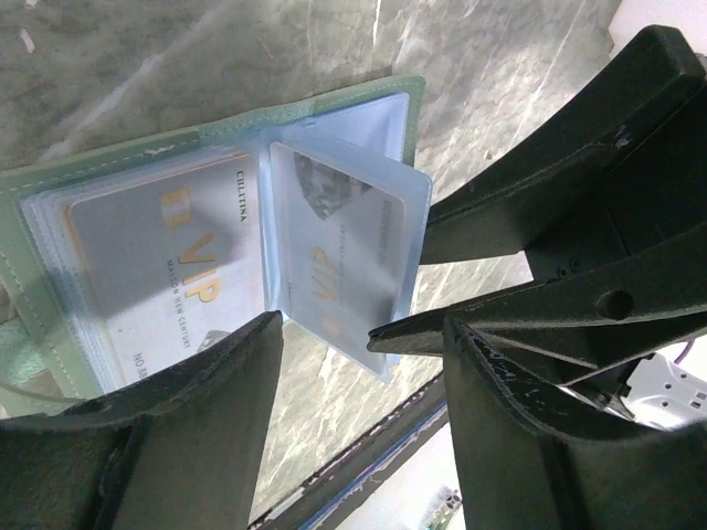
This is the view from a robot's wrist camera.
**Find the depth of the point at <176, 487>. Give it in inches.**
About 2.9 inches.

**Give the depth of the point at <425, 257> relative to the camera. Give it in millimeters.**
The depth is 182 millimeters.

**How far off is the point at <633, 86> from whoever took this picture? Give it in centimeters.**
Approximately 13.0 centimeters.

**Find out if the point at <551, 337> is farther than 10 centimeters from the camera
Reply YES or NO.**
YES.

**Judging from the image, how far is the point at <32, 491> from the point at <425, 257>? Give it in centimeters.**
About 14.8 centimeters.

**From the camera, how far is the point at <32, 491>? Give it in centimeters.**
I'd say 4.9 centimeters.

